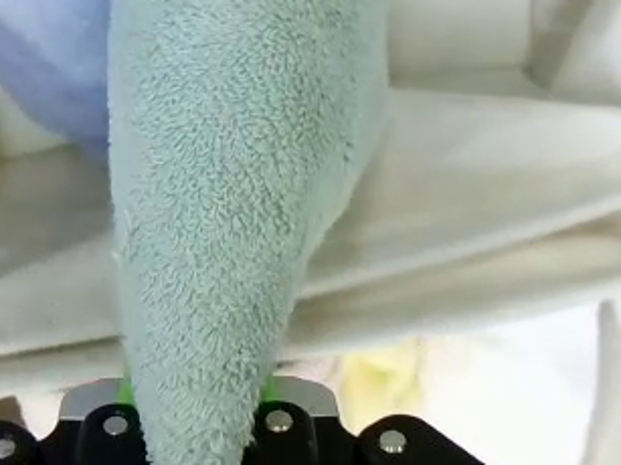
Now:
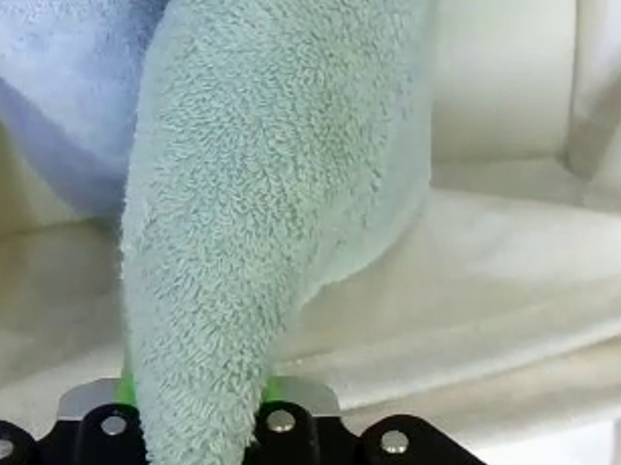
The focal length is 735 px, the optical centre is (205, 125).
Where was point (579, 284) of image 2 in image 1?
[544, 171]
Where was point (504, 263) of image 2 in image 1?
[468, 154]
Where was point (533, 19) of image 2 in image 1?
out of view
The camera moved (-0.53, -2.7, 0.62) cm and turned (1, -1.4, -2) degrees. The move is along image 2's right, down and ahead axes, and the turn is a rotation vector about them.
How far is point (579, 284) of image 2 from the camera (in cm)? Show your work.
Match in image 1: (544, 171)
Lens distortion: too large to triangulate
Estimated depth ~ 20.2 cm
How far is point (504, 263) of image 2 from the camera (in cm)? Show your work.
Match in image 1: (468, 154)
Lens distortion: too large to triangulate
Estimated depth ~ 21.2 cm
